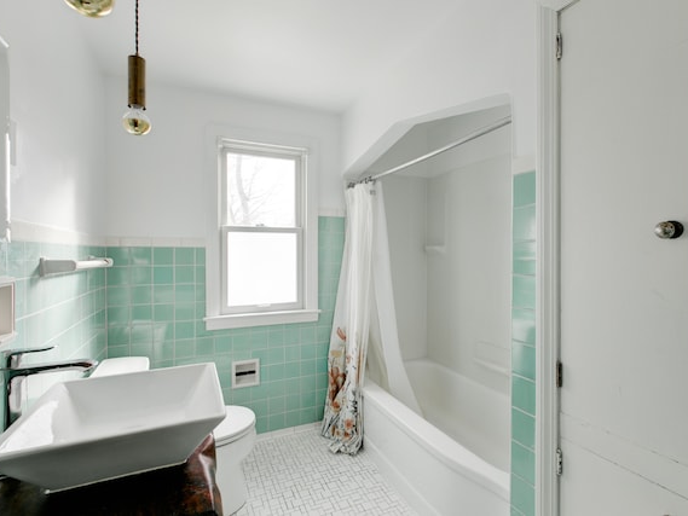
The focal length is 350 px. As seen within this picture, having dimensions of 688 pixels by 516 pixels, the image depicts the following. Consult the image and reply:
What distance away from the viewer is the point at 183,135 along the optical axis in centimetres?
238

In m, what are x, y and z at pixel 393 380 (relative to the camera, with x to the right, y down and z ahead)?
(0.35, 0.85, 2.44)

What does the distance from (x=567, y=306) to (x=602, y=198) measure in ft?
1.13

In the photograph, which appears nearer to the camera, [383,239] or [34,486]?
[34,486]

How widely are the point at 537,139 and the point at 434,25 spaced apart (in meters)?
0.94

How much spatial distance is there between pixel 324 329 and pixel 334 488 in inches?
42.3

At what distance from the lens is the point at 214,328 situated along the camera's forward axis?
245 cm

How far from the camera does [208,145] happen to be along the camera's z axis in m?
2.43

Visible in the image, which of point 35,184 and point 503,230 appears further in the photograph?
point 503,230

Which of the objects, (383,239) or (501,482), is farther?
(383,239)

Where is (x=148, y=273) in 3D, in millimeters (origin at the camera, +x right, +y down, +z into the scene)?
(-1281, 103, 2313)

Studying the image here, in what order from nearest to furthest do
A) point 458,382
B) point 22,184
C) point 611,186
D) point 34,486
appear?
1. point 34,486
2. point 611,186
3. point 22,184
4. point 458,382

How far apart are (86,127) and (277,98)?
1189 millimetres

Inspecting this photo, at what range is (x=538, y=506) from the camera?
114cm

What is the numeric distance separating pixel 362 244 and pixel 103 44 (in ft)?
6.13

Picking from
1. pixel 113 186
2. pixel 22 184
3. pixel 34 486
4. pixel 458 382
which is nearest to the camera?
pixel 34 486

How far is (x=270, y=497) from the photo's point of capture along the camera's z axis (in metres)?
1.97

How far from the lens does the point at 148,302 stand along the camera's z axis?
7.59 feet

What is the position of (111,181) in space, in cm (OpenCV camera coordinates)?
(-147, -48, 224)

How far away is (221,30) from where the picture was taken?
178 cm

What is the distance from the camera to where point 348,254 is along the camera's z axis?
2722 millimetres

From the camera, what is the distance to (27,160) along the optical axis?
1.20m

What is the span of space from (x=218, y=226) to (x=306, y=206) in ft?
2.18
